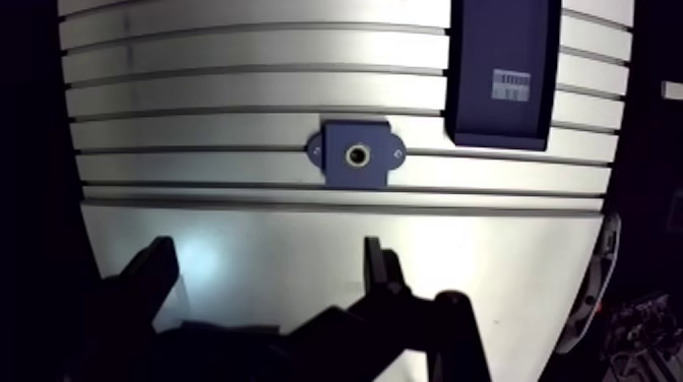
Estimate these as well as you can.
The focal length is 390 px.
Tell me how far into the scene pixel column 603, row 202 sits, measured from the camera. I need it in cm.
The camera is 49.3 cm from pixel column 603, row 202.
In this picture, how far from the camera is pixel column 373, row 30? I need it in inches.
Around 16.3 in.
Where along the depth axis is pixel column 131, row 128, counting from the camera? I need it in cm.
Somewhere near 46.7 cm.
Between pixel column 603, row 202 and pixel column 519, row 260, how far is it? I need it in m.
Approximately 0.165 m.
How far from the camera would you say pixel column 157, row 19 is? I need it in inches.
16.0 in, roughly.
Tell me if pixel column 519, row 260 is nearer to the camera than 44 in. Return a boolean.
True
